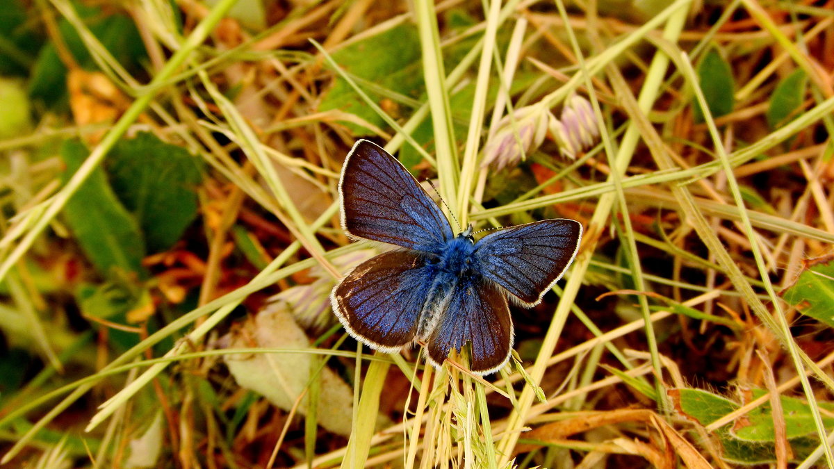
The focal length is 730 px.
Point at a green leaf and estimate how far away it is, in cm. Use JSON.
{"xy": [101, 219], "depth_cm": 11.4}
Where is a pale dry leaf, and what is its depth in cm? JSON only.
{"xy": [288, 369], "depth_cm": 10.3}
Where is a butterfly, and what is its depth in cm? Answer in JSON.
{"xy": [438, 268], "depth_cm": 9.0}
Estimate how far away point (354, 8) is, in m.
0.12
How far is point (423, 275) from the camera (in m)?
0.09
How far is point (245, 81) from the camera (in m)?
0.12
